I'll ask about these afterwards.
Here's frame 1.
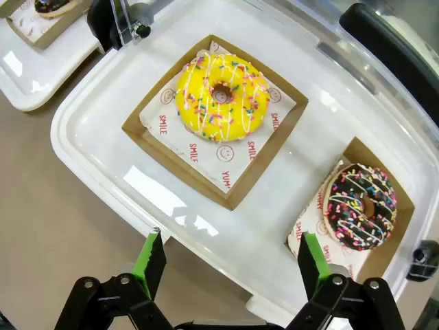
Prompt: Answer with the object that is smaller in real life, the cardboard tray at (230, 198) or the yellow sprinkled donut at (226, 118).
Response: the yellow sprinkled donut

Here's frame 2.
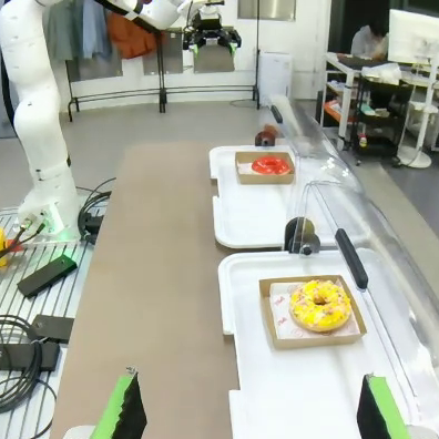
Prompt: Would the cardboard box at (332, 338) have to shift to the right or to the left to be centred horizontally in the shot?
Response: left

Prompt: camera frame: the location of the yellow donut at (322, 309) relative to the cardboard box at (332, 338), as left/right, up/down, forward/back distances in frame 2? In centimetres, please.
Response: 1.0 cm to the left; 4.0 cm up; 2.5 cm forward

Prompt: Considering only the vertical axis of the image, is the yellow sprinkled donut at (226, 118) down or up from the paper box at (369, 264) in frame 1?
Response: up

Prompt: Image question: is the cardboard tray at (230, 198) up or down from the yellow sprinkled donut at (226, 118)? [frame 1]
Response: down

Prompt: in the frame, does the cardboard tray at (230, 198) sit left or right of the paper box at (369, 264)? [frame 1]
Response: left

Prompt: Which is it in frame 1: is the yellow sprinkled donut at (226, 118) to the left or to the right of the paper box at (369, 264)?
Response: left

